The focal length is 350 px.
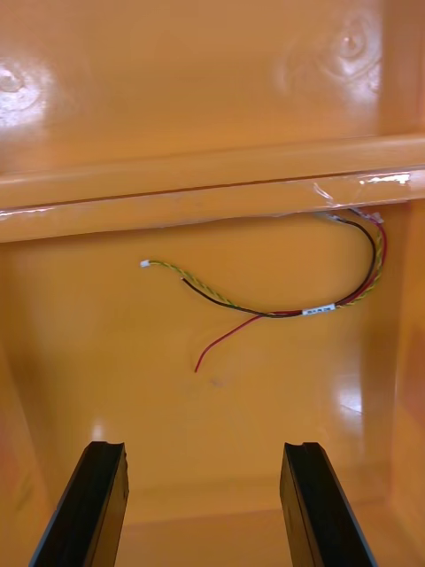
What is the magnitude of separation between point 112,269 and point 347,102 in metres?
0.19

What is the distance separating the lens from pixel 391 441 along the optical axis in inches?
11.75

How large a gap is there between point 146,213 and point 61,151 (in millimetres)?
94

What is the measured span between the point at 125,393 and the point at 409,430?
0.742 ft

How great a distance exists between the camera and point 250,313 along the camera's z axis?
25.9 cm

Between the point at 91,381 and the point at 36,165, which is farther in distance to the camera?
the point at 91,381

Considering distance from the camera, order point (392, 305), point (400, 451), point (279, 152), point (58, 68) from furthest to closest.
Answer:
point (400, 451) → point (392, 305) → point (58, 68) → point (279, 152)

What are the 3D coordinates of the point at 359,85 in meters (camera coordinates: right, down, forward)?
(0.097, -0.125, 0.218)

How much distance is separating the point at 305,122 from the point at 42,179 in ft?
0.53

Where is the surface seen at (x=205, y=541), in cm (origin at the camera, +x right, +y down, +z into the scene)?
(0.1, 22.5, 30.1)

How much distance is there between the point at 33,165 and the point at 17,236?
75 mm

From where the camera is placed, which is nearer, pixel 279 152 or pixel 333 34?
pixel 279 152

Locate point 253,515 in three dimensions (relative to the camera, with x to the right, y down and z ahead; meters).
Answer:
(0.044, 0.210, 0.314)

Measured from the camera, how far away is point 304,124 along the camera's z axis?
223mm

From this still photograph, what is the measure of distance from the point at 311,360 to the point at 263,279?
0.08 m

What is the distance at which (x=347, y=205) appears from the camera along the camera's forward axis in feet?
0.57

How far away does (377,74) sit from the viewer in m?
0.22

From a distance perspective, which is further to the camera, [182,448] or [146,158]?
[182,448]

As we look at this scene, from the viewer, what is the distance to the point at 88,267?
244 mm

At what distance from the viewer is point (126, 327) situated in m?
0.26

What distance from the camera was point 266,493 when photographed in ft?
1.01

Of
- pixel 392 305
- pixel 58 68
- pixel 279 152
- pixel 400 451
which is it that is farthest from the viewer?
pixel 400 451

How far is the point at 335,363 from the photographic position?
0.900 feet
